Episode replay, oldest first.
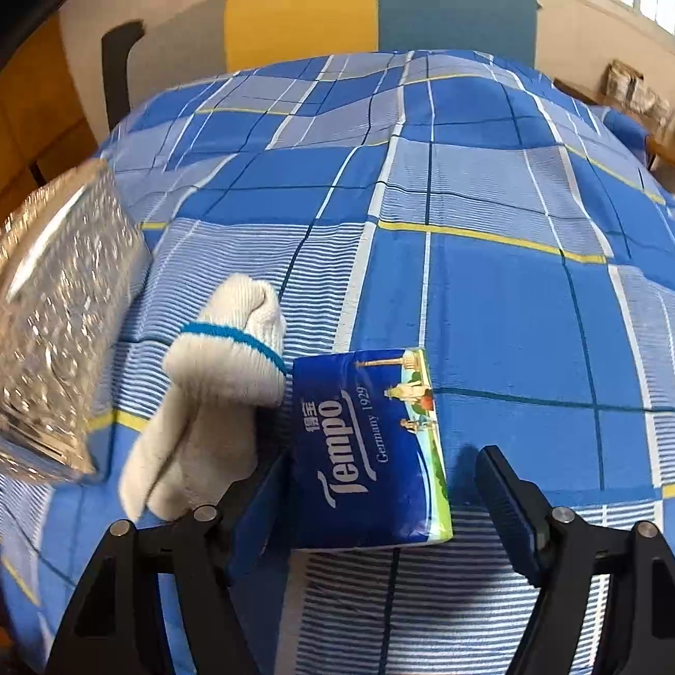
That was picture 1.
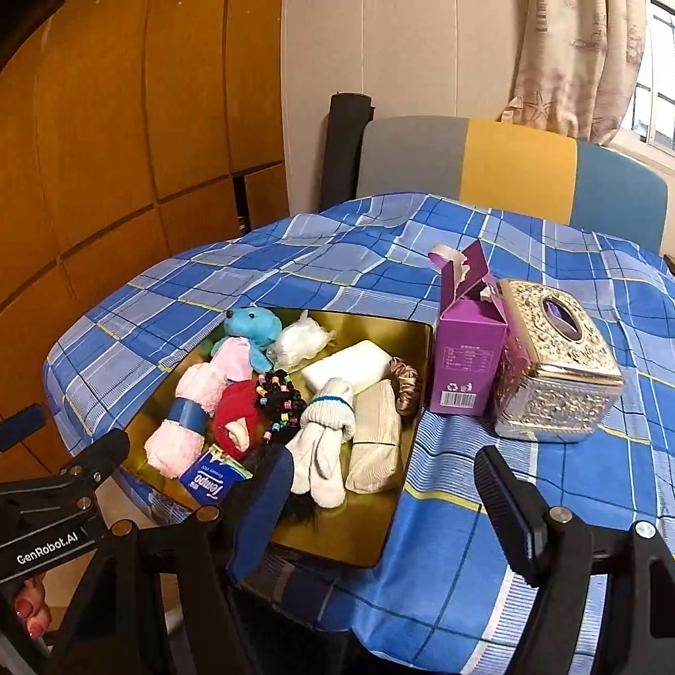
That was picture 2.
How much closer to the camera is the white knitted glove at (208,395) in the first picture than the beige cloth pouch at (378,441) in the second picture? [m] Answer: 0.173 m.
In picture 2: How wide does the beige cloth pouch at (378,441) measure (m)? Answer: Approximately 0.042 m.
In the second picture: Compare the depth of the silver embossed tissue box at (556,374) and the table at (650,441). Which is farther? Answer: The table.
